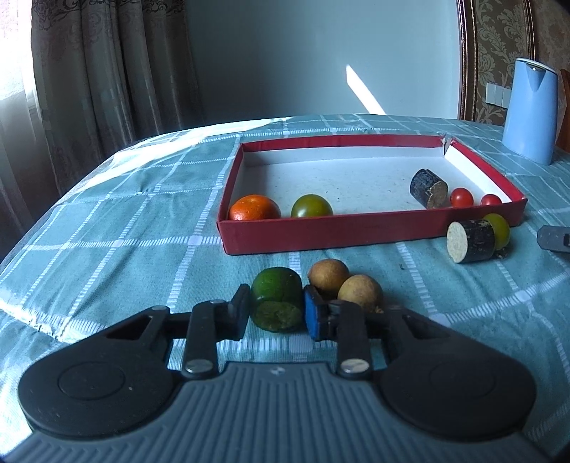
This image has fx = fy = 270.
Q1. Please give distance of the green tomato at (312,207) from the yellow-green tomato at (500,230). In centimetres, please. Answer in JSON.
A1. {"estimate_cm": 17}

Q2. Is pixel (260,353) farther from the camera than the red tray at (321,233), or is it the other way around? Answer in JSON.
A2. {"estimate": "red tray at (321,233)"}

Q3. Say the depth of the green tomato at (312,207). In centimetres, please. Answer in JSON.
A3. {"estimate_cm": 21}

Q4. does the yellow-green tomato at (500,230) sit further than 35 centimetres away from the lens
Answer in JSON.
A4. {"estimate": false}

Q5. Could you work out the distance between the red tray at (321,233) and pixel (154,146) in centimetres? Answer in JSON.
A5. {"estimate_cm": 50}

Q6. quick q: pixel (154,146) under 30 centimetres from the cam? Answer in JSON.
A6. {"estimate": false}

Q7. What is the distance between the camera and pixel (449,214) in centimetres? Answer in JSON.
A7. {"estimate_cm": 19}

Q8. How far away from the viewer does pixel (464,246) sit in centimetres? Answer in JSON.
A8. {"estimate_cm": 17}

